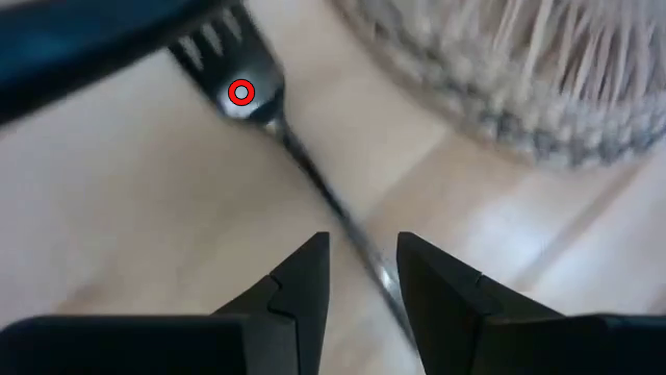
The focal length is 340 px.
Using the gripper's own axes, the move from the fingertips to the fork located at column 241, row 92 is 1.6 inches to the left, 1.9 inches up and 0.8 inches forward.
